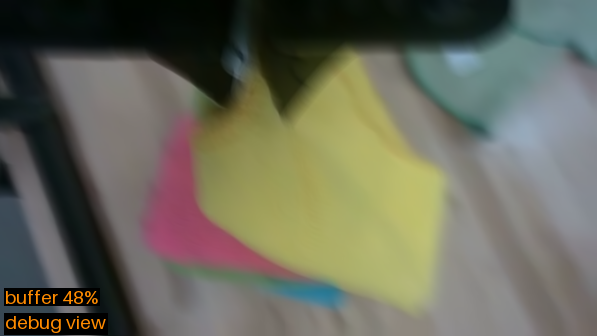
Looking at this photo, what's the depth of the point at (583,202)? 33.8 cm
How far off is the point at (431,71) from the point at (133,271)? 34.5 cm
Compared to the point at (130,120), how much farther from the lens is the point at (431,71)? 6.6 cm
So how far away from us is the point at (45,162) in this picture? 23.5 cm
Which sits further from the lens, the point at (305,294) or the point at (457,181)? the point at (457,181)
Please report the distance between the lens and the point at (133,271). 24.0 cm
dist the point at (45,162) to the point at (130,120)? 6.9 cm
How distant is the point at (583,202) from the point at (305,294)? 33.4 cm
